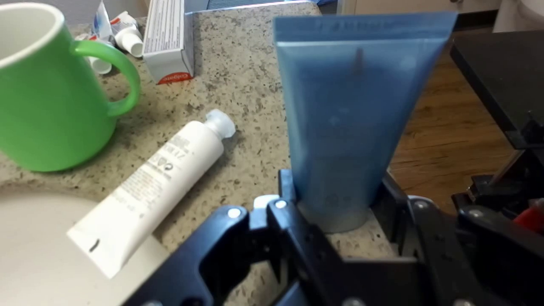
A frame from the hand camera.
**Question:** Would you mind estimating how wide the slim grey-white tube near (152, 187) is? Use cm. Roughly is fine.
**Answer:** 3 cm.

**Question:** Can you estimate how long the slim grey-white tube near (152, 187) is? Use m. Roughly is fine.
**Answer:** 0.11 m.

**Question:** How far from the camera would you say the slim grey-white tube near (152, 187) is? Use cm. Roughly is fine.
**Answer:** 18 cm.

